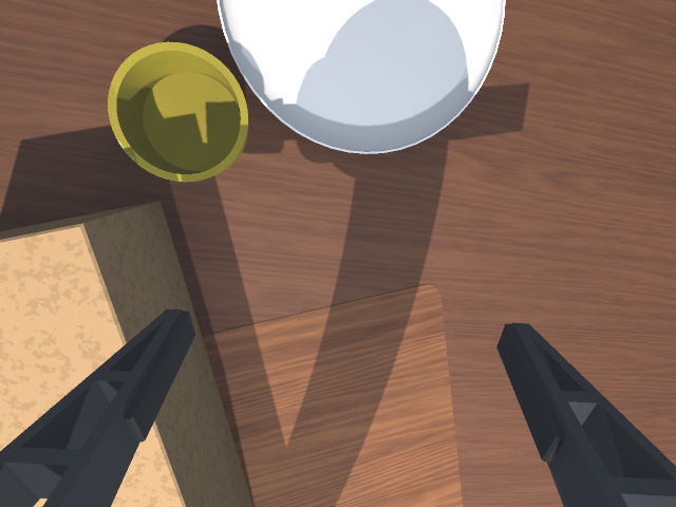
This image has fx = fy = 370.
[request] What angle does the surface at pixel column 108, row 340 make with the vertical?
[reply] about 90 deg
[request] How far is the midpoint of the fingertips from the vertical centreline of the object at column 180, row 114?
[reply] about 3.4 inches
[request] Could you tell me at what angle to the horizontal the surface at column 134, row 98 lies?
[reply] about 87 deg
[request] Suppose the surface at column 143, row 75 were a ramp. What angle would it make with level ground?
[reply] about 87 deg
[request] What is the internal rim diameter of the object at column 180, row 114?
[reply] about 2.0 inches
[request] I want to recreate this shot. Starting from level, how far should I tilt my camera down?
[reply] about 74 deg
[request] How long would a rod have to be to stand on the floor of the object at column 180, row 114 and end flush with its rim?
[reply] about 1.2 inches
